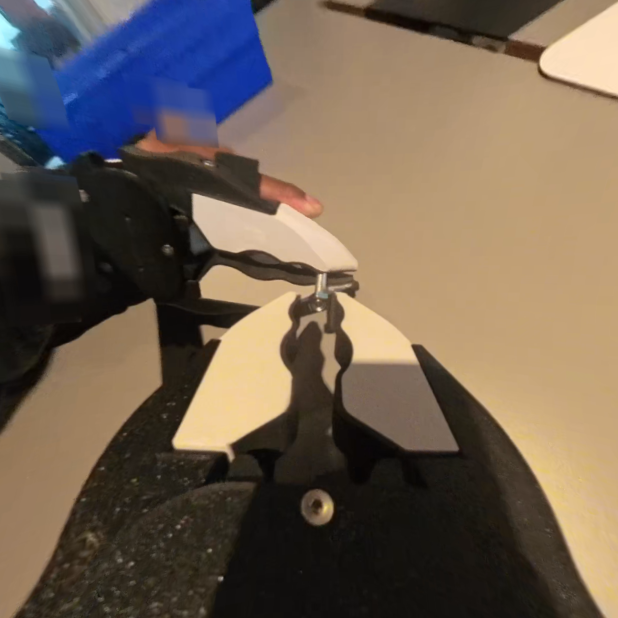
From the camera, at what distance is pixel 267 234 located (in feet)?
0.471

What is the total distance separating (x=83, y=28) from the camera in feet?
12.167

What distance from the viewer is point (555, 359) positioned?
0.134m

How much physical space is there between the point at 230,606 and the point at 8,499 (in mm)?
296

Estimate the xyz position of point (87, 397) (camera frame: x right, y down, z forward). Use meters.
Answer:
(-0.184, 0.073, 0.235)

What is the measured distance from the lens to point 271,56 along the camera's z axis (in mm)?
436

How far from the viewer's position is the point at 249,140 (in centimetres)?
34.0

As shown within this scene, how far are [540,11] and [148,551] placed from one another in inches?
18.04

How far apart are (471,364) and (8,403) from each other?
0.394 m

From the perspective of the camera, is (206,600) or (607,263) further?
(607,263)

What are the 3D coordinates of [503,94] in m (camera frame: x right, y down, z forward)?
(0.163, -0.179, 0.229)

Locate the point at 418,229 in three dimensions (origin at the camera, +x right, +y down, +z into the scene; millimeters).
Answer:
(79, -58, 198)

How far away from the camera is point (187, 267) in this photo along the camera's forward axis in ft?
0.531

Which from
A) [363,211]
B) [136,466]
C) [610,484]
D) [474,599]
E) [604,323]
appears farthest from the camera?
[363,211]

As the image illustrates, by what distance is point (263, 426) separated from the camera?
66 mm

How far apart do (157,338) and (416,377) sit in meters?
0.226

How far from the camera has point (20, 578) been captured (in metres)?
0.180

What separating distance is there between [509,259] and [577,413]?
0.088 m

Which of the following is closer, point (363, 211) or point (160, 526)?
point (160, 526)

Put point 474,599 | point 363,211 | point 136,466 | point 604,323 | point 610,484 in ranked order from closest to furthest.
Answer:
1. point 474,599
2. point 136,466
3. point 610,484
4. point 604,323
5. point 363,211

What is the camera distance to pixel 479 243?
176mm

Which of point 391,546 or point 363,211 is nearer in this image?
point 391,546

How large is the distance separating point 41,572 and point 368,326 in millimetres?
259
